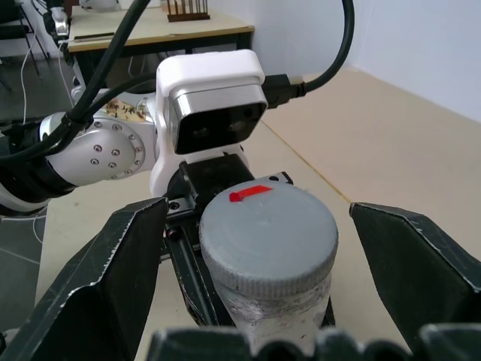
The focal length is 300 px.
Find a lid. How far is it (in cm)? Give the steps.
Position in the image: (268, 235)
Edge pixels: (200, 239), (337, 239)
Apparent size = 337 - 200 = 137 px
True size ≈ 4.6 cm
Depth = focal length · true size / apparent size = 300 · 4.6 / 137 = 10.1 cm
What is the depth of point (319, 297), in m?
0.10
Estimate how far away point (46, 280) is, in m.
0.32
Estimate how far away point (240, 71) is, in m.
0.13
